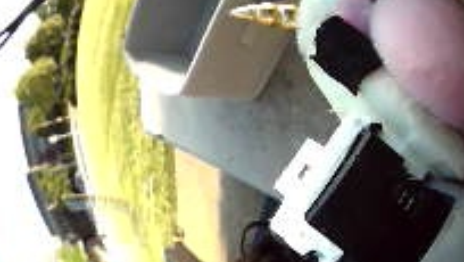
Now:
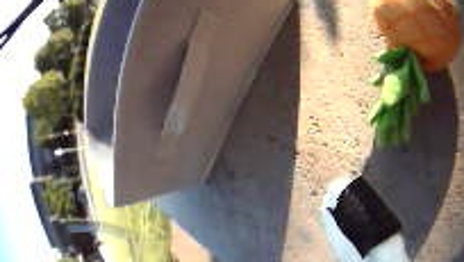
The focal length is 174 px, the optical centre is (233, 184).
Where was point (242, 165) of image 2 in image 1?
[300, 72]
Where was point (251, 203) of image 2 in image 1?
[309, 109]
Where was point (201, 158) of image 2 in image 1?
[262, 64]
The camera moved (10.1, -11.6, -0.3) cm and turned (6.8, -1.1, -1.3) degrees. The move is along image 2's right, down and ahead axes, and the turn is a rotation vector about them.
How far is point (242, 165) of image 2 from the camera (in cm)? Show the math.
Match in image 1: (300, 72)
Lens distortion: too large to triangulate
Estimated depth ≈ 25.5 cm
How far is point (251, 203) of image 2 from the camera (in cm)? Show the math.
Match in image 1: (309, 109)
Lens distortion: too large to triangulate
Estimated depth ≈ 26.4 cm
